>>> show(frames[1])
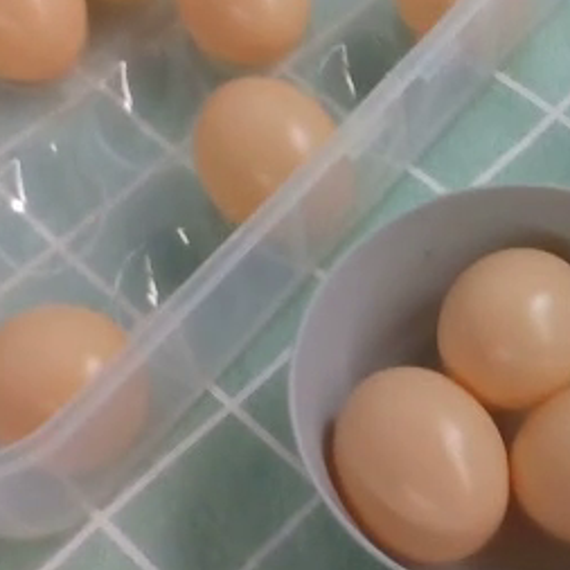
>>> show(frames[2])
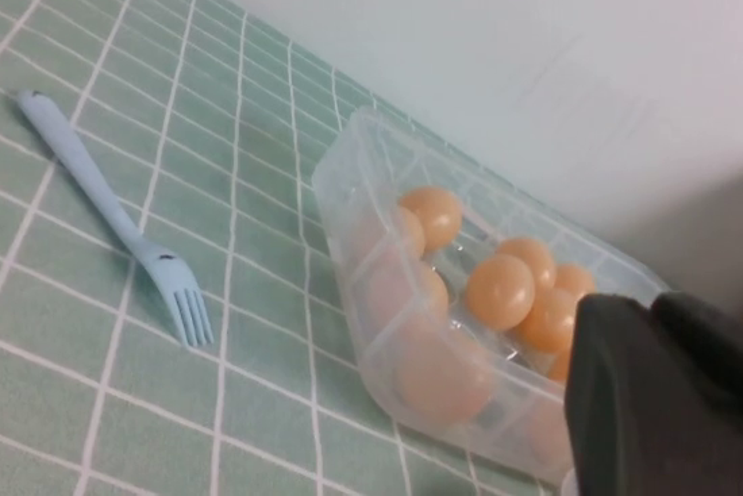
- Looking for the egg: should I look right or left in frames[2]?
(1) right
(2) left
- (1) right
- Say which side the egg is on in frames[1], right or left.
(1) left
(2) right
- (2) right
